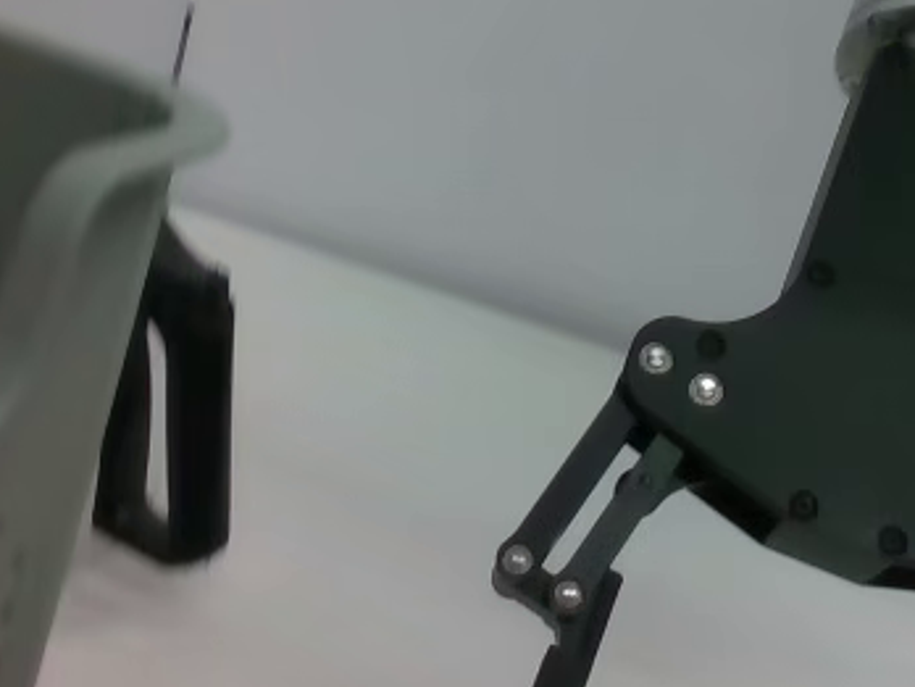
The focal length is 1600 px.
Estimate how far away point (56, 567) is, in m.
0.282
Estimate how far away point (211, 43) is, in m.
0.872
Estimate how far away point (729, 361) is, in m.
0.281
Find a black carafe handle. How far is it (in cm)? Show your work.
Position in the image: (172, 401)
Edges: (155, 560), (197, 257)
Span in the image = √((197 − 155)² + (560 − 257)²) = 306 px
Real span ≈ 9.3 cm
Depth = focal length × real span / span in the image = 1600 × 9.3 / 306 = 48.6 cm
